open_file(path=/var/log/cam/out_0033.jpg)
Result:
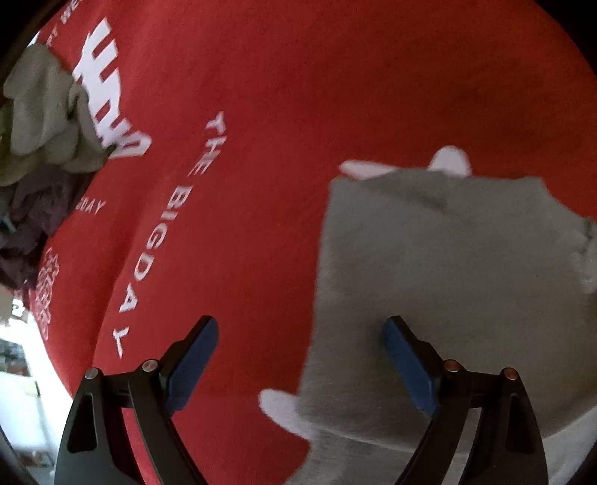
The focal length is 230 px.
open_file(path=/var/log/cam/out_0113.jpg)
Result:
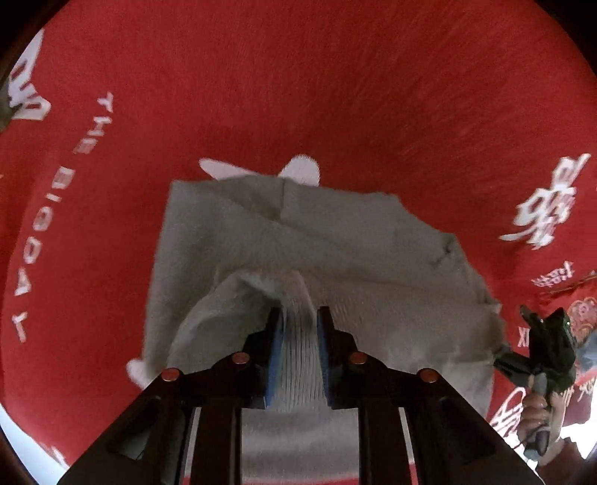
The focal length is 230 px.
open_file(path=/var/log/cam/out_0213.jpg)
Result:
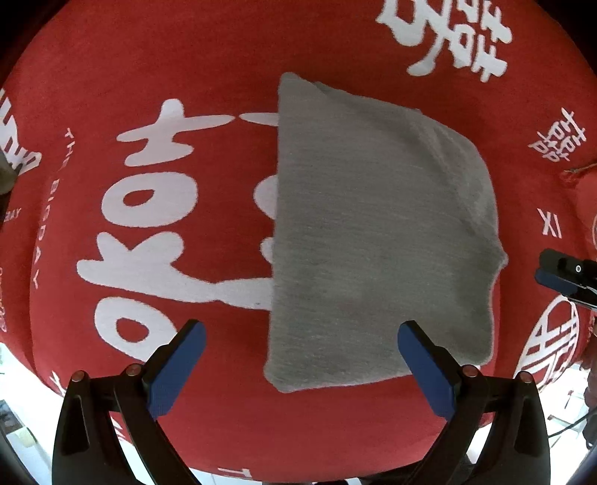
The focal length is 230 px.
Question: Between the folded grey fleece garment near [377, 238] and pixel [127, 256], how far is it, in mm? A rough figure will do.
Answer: I'd say 229 mm.

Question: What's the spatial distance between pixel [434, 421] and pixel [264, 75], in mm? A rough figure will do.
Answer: It comes to 447 mm.

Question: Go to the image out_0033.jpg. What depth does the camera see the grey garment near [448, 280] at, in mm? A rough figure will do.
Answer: It's about 115 mm away.

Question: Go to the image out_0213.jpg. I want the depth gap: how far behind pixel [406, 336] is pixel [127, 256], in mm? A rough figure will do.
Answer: 90 mm more distance.

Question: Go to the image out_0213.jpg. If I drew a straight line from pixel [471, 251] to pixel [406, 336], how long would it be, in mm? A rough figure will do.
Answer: It comes to 123 mm.

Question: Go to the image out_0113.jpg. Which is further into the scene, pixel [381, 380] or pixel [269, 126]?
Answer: Pixel [269, 126] is farther.

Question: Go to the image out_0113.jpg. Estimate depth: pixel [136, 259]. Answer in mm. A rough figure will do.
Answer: Maybe 144 mm.

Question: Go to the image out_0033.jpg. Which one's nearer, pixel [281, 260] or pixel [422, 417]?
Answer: Pixel [422, 417], I think.

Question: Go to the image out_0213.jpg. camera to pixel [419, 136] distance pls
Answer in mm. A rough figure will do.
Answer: I'd say 178 mm.

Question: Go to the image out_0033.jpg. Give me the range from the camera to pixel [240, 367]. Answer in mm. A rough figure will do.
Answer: Roughly 131 mm from the viewpoint.

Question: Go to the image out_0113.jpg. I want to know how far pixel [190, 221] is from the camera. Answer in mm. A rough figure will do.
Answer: Close to 162 mm.

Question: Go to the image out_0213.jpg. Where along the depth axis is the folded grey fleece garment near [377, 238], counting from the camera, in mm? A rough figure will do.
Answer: The folded grey fleece garment near [377, 238] sits about 161 mm away.

